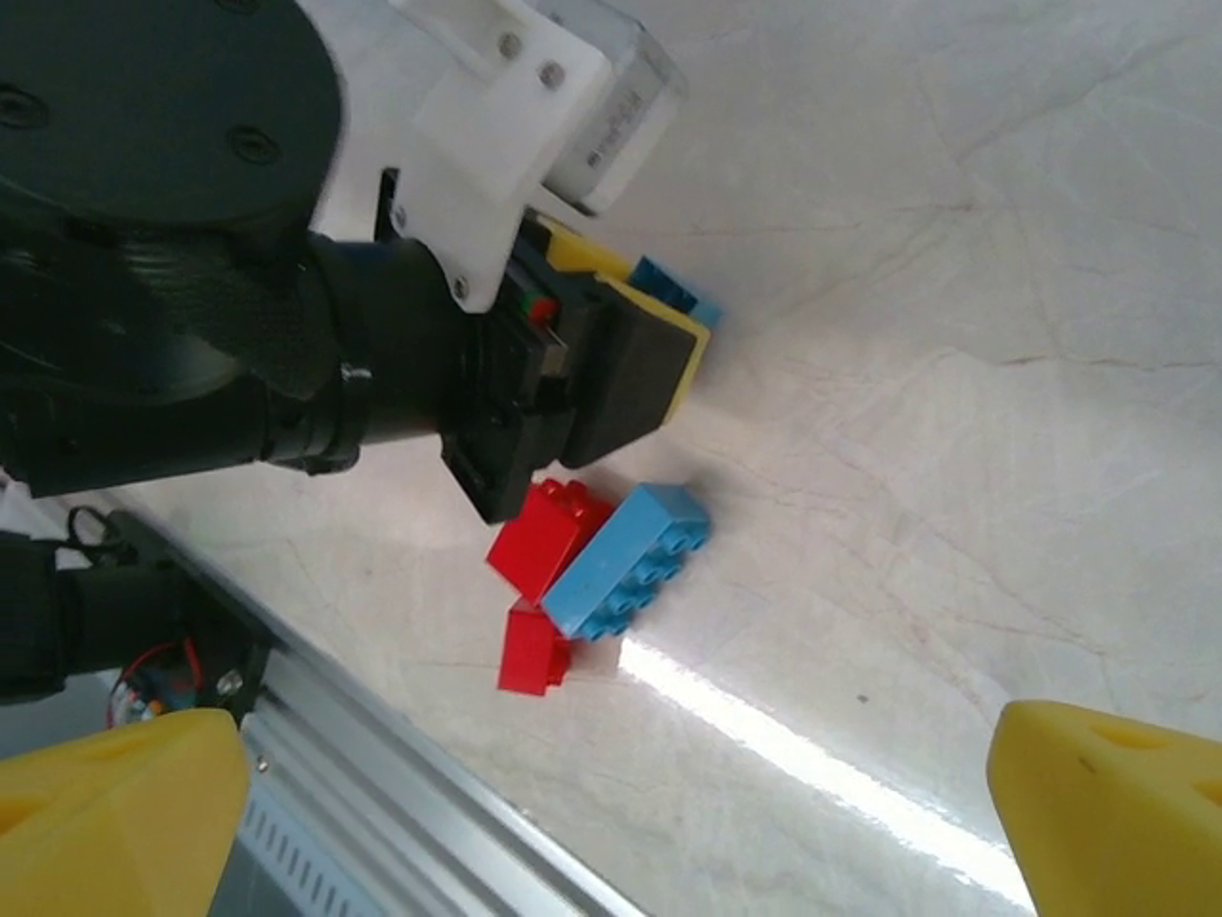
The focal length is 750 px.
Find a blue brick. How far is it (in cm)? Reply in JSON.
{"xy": [638, 553], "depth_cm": 26.5}
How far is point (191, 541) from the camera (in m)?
0.479
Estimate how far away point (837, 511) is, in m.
0.259
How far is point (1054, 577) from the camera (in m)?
0.222
